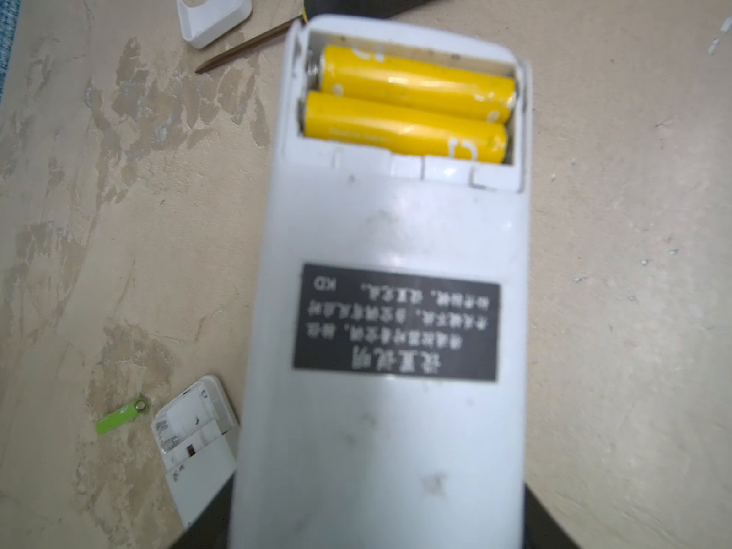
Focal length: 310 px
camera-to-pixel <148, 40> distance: 247 millimeters
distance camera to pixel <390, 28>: 63 millimeters
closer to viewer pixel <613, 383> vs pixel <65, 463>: pixel <613, 383>
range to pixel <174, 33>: 237 millimeters
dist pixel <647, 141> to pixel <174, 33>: 315 millimeters
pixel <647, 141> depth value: 131 millimeters
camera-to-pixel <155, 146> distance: 238 millimeters
